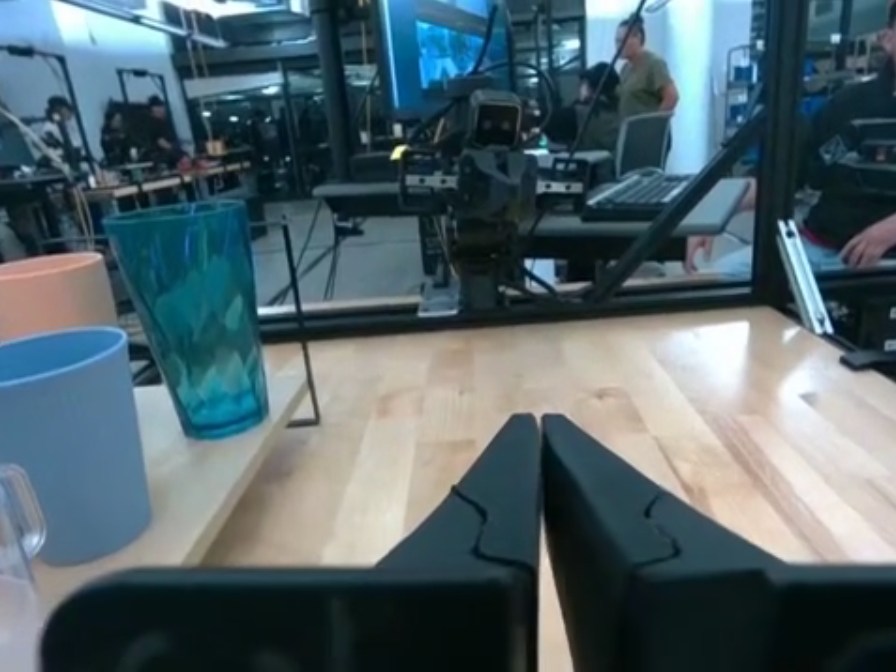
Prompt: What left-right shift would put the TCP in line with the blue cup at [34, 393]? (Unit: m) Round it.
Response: Should be 0.21 metres to the left.

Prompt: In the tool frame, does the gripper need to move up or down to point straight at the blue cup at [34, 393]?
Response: Move the gripper down.

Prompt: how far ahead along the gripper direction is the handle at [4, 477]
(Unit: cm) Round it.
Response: Approx. 11 centimetres.

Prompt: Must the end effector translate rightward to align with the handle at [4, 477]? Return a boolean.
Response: False

